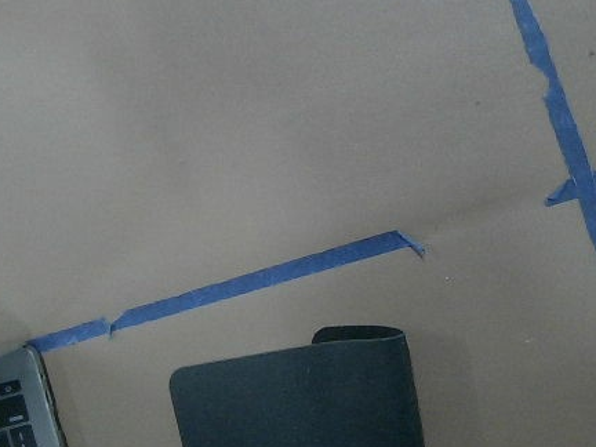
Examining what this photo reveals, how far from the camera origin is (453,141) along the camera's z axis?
1.022ft

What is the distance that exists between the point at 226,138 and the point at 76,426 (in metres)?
0.20

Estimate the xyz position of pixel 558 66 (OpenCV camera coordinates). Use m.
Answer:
(0.122, -0.073, 0.296)

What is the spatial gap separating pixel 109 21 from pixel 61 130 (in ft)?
0.23

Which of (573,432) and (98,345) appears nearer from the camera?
(573,432)

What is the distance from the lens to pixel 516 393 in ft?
1.03

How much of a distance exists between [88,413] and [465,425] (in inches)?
8.44

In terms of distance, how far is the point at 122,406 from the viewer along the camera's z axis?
1.230ft

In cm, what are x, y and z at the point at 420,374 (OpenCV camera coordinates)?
(6.1, 7.5, 32.5)

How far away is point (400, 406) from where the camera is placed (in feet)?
1.04

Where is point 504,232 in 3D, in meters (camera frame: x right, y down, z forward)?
(0.099, 0.004, 0.309)

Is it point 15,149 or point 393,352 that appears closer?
point 393,352

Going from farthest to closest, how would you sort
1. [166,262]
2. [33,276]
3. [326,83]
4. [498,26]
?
[33,276] > [166,262] > [326,83] > [498,26]

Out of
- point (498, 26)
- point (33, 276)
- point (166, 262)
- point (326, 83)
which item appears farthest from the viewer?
point (33, 276)

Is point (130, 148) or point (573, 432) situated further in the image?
point (130, 148)

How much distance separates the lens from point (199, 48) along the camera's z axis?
1.130 feet

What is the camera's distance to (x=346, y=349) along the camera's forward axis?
32.5cm

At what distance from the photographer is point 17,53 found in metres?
0.38

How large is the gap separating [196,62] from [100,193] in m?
0.10

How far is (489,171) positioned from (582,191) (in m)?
0.04

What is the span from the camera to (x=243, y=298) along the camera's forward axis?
0.35 meters

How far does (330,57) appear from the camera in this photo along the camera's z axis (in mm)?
325
